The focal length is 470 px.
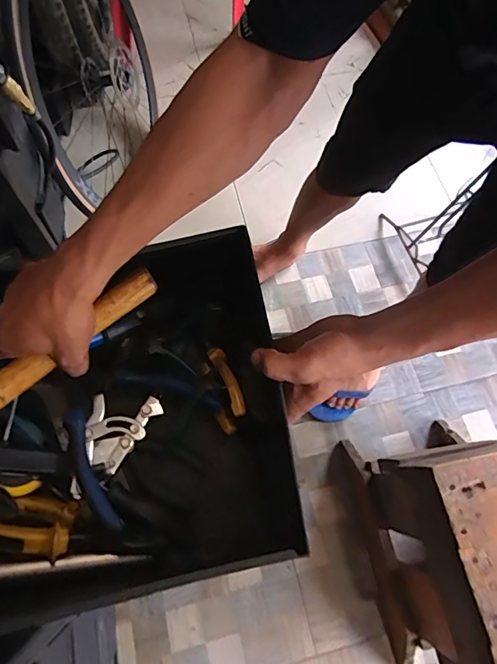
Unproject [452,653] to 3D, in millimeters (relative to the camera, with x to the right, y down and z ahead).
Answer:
(302, 464, 843)

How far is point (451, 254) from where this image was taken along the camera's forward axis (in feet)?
2.248

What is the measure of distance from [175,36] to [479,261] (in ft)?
4.767

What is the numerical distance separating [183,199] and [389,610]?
95.8 cm

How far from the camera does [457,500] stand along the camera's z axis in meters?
0.734

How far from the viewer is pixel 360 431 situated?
1.156 metres

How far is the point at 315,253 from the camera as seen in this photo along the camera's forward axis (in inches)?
48.44

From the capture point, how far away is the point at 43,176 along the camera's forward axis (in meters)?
0.946

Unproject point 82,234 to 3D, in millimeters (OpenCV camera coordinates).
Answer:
(-138, -82, 370)

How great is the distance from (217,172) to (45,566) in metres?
0.380

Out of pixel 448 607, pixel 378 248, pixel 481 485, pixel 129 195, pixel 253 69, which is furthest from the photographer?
pixel 378 248

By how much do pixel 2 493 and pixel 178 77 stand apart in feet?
4.279

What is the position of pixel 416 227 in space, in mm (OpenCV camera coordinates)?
(450, -293, 1258)

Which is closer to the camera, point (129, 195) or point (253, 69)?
point (253, 69)

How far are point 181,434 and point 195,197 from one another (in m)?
0.274

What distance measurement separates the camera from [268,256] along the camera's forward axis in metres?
1.131

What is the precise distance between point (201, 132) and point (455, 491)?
63.2 cm

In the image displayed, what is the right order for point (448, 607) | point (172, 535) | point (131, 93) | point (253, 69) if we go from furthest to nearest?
point (131, 93) → point (448, 607) → point (172, 535) → point (253, 69)

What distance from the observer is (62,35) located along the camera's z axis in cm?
85.0

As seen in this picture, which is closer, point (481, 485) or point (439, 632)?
point (481, 485)

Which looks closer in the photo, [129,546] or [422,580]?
[129,546]

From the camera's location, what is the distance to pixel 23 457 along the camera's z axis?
46.5 centimetres

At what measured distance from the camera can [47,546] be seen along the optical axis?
1.461 feet
